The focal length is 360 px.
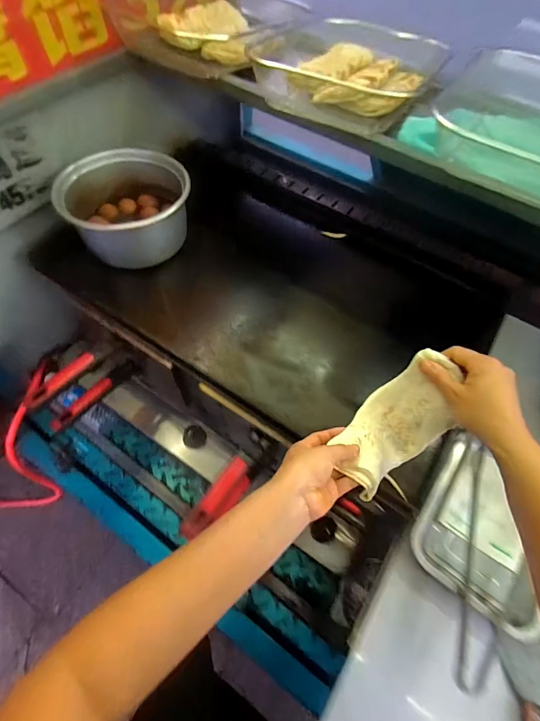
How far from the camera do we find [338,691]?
0.449 meters

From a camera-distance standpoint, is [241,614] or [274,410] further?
[241,614]

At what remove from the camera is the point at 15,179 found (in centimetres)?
67.1

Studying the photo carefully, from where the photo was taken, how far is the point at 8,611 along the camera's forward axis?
1198 mm

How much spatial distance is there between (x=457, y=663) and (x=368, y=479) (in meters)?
0.267

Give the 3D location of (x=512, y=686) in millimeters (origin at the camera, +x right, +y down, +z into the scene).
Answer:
(308, 413, 459)

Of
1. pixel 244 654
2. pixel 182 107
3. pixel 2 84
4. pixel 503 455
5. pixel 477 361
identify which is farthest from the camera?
pixel 182 107

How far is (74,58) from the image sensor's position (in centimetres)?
63.7

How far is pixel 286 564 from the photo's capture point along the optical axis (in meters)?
0.763

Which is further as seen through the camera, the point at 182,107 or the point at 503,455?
the point at 182,107

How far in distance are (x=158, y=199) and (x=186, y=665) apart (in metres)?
0.867

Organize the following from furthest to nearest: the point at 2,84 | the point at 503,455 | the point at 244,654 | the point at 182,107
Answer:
the point at 182,107, the point at 244,654, the point at 2,84, the point at 503,455

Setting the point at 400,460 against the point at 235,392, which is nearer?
the point at 400,460

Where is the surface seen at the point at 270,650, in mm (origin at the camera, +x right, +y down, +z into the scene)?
(2, 546, 682)

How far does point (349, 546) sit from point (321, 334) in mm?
418

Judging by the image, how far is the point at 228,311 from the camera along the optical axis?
73.9 cm

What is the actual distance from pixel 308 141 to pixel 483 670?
1.196 metres

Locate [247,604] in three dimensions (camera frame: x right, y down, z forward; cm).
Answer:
(-4.5, 48.8, 72.6)

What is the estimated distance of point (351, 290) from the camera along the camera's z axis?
29.30 inches

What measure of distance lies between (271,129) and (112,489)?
3.547 ft

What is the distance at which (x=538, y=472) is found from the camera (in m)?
0.321

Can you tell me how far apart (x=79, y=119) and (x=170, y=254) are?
0.995ft

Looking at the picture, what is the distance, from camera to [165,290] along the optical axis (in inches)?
30.26
